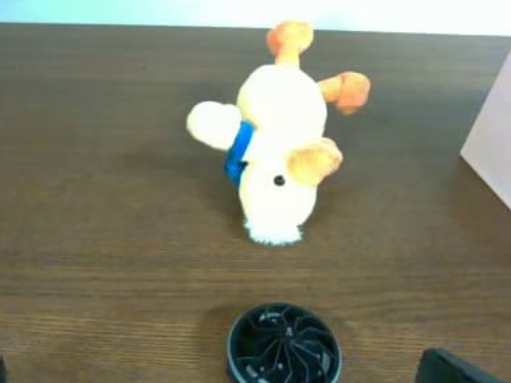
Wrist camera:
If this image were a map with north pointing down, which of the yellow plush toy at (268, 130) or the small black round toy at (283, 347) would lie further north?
the small black round toy
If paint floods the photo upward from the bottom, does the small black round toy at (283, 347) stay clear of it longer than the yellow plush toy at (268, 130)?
no
